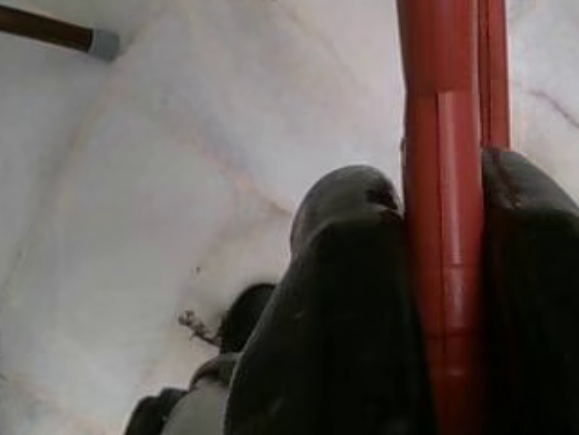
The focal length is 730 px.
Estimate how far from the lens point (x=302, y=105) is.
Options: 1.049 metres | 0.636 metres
0.636 metres
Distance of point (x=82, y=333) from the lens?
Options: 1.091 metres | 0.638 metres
0.638 metres
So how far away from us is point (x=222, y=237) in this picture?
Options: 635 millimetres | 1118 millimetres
635 millimetres
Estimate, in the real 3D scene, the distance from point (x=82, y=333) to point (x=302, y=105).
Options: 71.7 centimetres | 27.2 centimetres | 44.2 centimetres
27.2 centimetres
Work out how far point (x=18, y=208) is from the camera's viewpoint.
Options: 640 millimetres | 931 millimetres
640 millimetres
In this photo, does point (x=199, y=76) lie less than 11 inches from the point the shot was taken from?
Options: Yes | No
No
